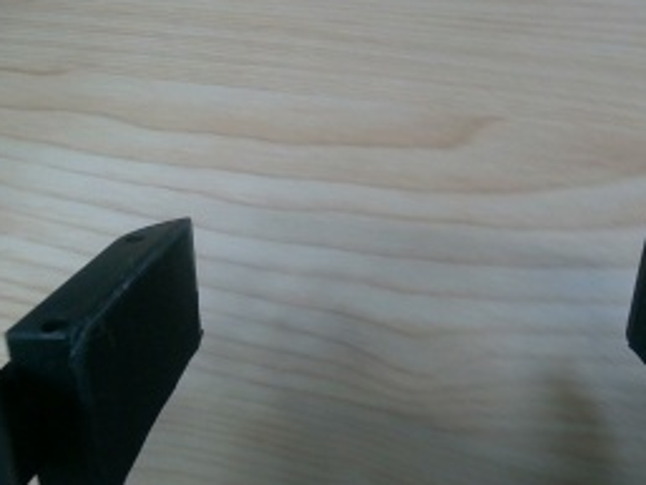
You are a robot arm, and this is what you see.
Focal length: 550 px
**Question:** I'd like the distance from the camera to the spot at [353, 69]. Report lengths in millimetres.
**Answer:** 164 millimetres, roughly.

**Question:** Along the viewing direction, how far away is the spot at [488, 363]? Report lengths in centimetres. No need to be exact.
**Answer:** About 12 centimetres.

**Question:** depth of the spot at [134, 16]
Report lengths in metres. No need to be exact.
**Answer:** Roughly 0.19 metres.

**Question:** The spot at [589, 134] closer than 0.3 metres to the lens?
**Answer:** Yes

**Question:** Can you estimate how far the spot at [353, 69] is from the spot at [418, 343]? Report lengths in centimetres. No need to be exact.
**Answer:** Straight line: 9 centimetres.

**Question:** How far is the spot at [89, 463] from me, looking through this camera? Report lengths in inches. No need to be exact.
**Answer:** The depth is 3 inches.

